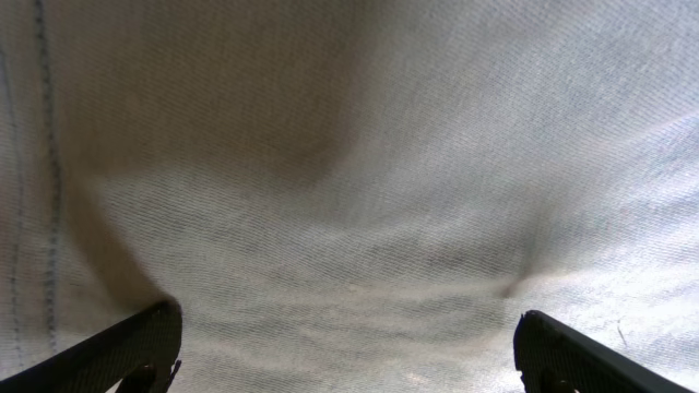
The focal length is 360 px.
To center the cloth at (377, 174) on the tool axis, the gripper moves 0.007 metres to the right and 0.041 metres up.
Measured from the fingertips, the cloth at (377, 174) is 0.042 metres away.
